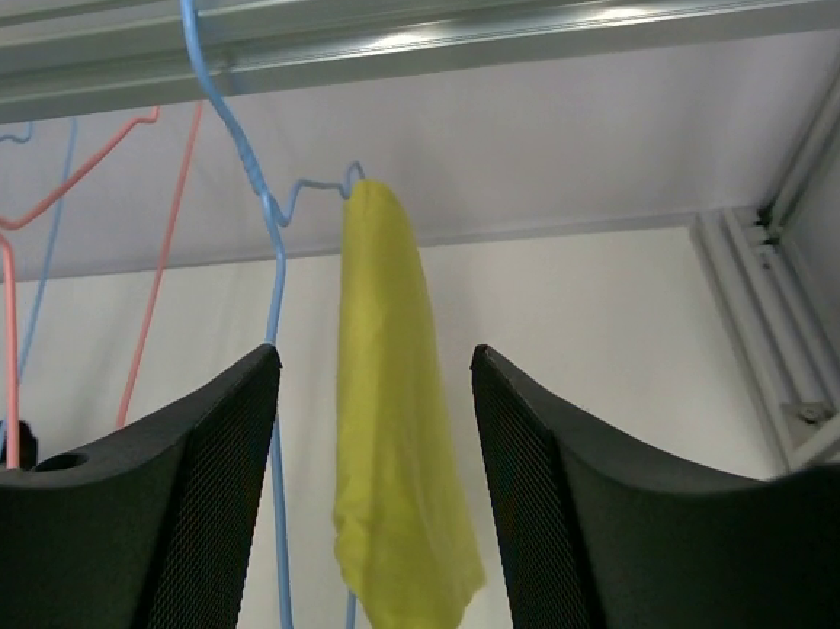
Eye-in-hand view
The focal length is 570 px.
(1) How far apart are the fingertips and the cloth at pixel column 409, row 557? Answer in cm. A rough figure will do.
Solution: About 16 centimetres
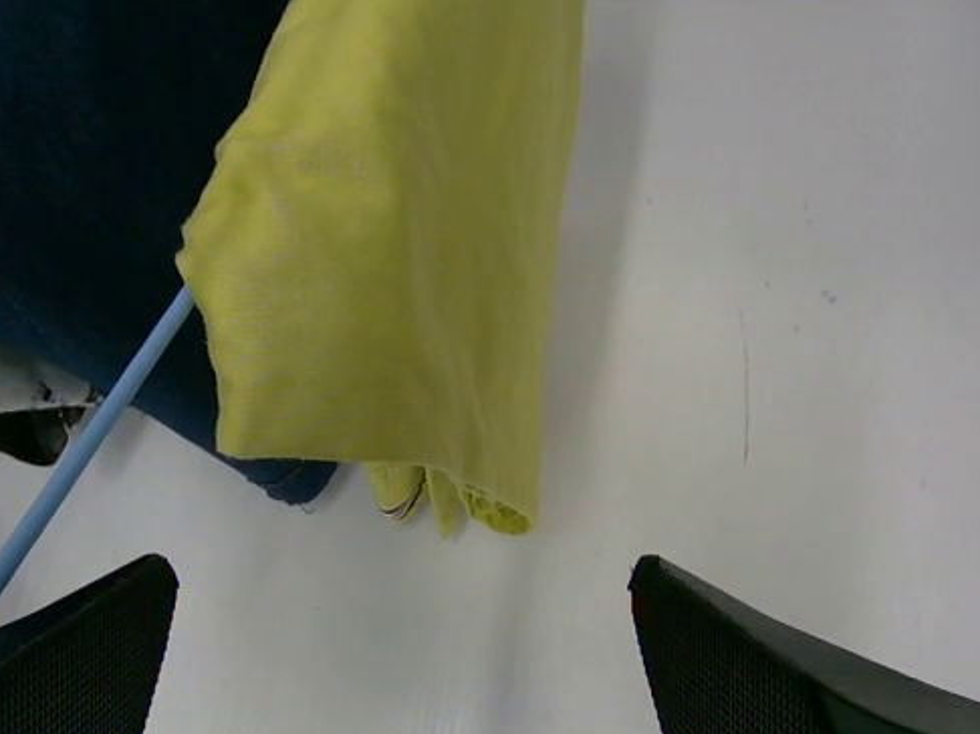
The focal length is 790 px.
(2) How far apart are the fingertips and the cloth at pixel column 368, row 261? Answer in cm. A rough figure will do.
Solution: About 6 centimetres
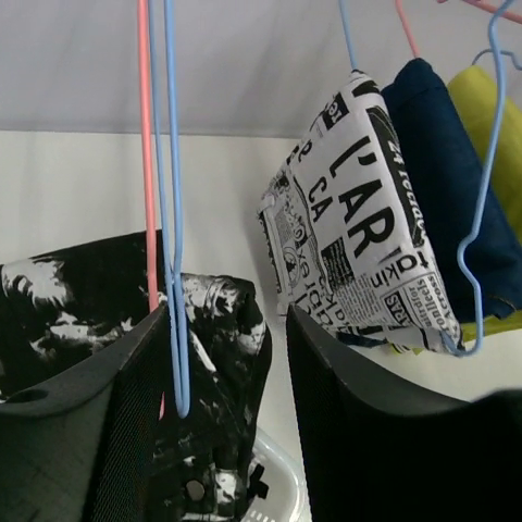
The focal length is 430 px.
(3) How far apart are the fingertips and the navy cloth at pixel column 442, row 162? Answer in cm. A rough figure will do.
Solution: About 30 centimetres
